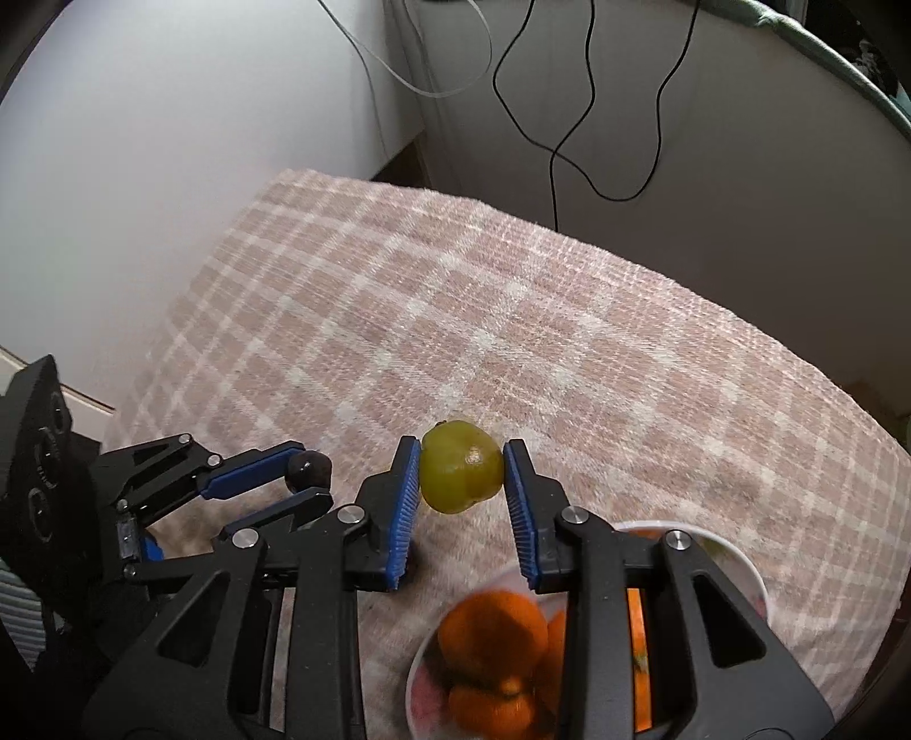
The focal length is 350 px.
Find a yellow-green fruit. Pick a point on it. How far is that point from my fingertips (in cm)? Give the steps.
Where the fingertips would meet: pixel (460, 456), depth ≈ 12.9 cm
Yellow-green fruit: pixel (460, 471), depth ≈ 11.2 cm
Ahead = object depth - fingertip depth = 11.2 - 12.9 = -1.7 cm
Right of the fingertips ≈ 0.0 cm
Down from the fingertips ≈ 0.1 cm
Total distance = √(ahead² + right² + down²) = √((-1.7)² + 0.0² + 0.1²) = 1.7 cm
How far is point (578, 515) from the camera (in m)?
0.077
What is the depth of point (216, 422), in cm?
20.6
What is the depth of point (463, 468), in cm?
11.3
